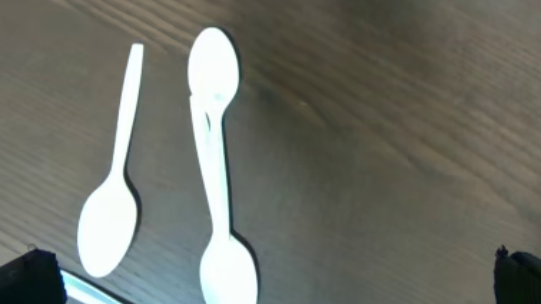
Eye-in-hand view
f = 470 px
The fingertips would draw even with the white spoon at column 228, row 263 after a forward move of 6.9 inches.
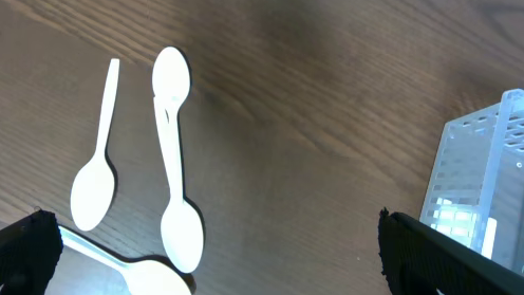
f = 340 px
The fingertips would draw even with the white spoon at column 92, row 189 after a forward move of 7.3 inches.
